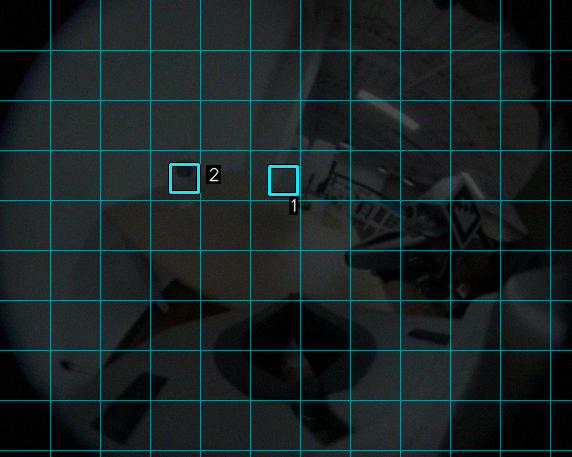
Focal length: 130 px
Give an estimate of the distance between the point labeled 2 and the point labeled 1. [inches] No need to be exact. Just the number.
71
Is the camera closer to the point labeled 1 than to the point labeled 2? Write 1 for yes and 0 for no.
0
